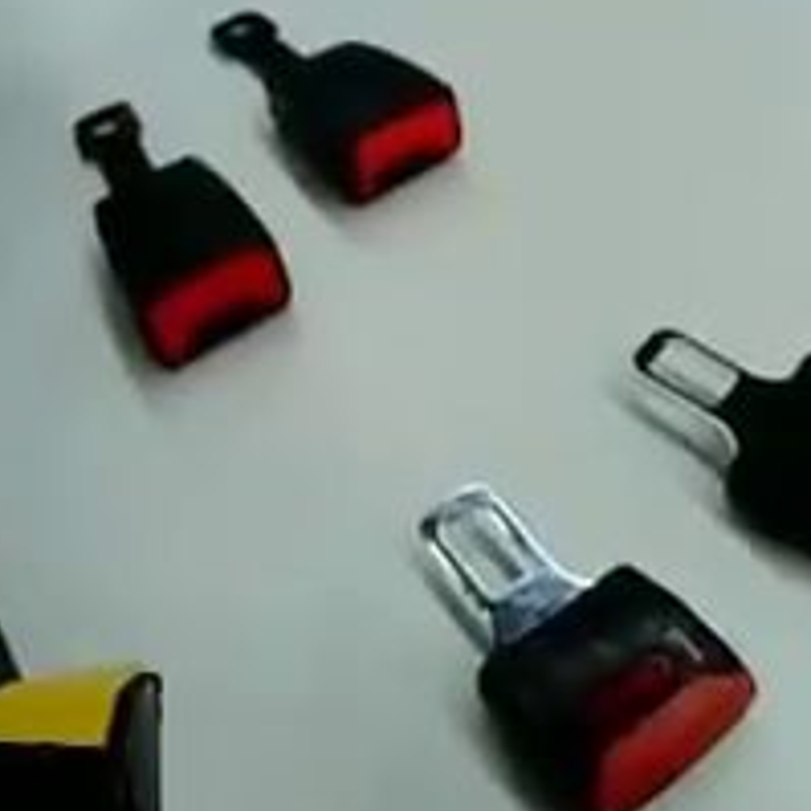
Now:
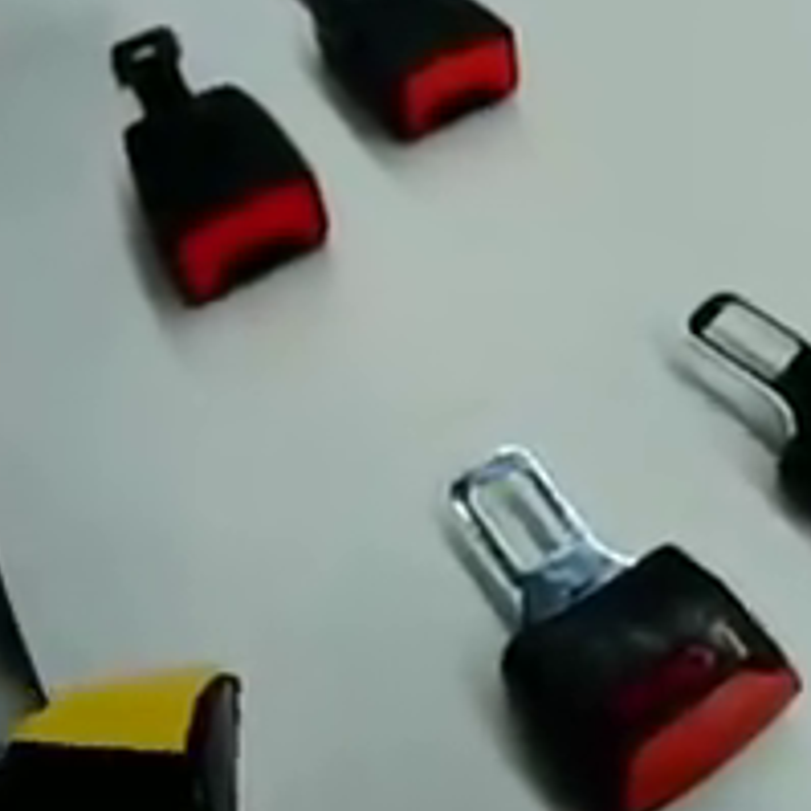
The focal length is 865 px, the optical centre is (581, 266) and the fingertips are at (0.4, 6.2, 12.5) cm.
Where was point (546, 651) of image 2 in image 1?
[517, 671]
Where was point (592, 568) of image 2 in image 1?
[555, 591]
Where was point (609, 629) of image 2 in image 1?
[573, 645]
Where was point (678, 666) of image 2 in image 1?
[639, 675]
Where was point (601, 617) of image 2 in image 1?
[564, 635]
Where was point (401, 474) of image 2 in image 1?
[372, 517]
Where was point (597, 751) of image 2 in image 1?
[570, 760]
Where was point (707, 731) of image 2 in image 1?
[671, 735]
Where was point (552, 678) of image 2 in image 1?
[524, 695]
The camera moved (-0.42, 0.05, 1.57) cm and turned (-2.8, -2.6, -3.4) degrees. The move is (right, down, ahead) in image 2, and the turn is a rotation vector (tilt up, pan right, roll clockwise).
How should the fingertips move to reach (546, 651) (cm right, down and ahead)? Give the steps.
Match in image 1: (517, 671)
Lens distortion: too large to triangulate
Depth by eye ≈ 16.4 cm
Right of the camera ≈ -0.7 cm
Down from the camera ≈ 7.9 cm
Offset = (right, down, depth) − fingertips = (-0.7, 7.9, 16.4) − (0.4, 6.2, 12.5) = (-1.1, 1.7, 3.9) cm
Between the fingers? no
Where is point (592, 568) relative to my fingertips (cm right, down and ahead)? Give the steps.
Match in image 1: (555, 591)
Lens distortion: too large to triangulate
Depth by eye ≈ 19.0 cm
Right of the camera ≈ 0.3 cm
Down from the camera ≈ 6.9 cm
Offset = (right, down, depth) − fingertips = (0.3, 6.9, 19.0) − (0.4, 6.2, 12.5) = (-0.1, 0.7, 6.5) cm
Between the fingers? no
